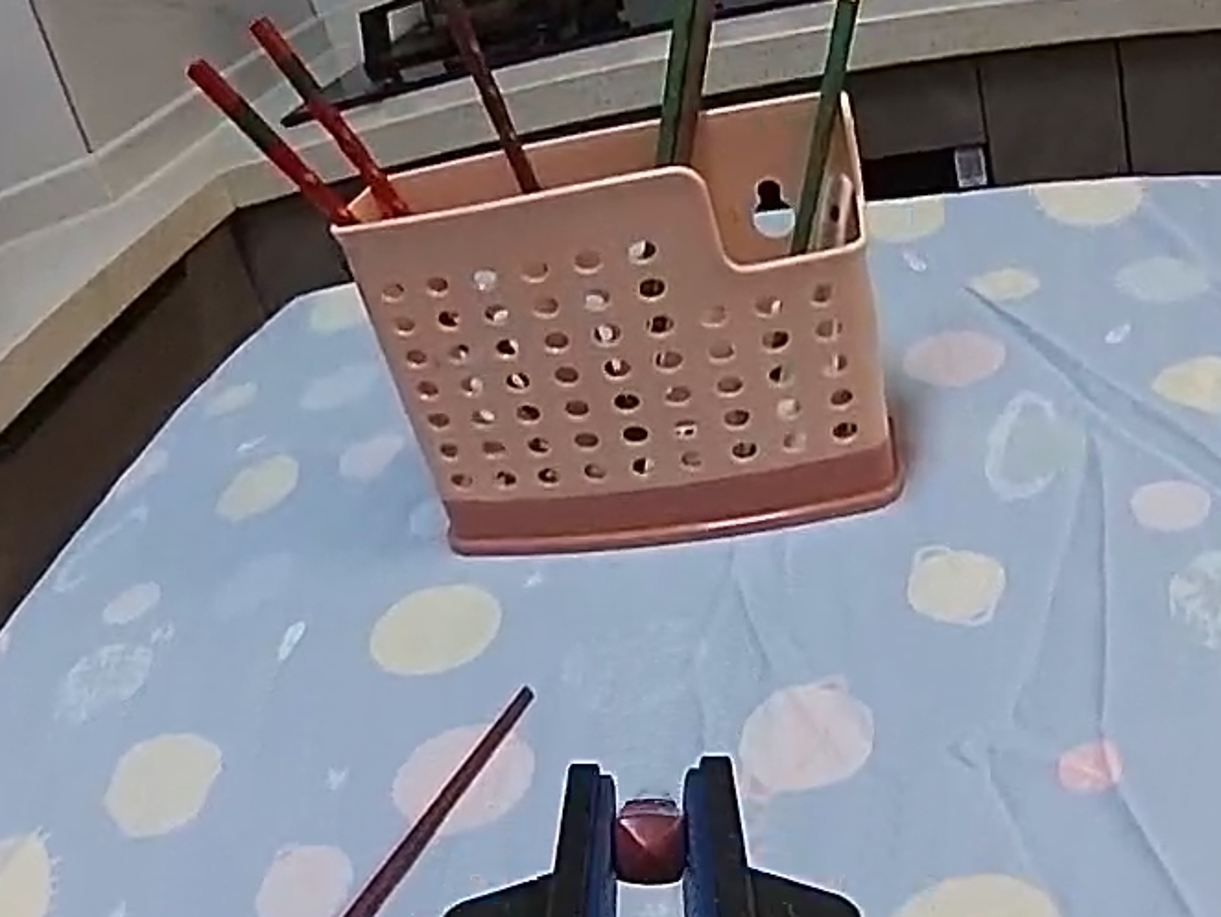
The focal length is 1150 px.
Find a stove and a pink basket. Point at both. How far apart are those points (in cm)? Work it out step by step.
Stove: pixel (539, 8), depth ≈ 112.3 cm
Pink basket: pixel (611, 358), depth ≈ 39.9 cm
Gap across the image ≈ 49.7 cm
Depth gap = 112.3 − 39.9 = 72.4 cm
Total distance = √(gap across the image² + depth gap²) = √(49.7² + 72.4²) = 87.8 cm
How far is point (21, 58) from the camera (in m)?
0.92
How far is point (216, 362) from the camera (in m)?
0.97
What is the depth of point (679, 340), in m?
0.39
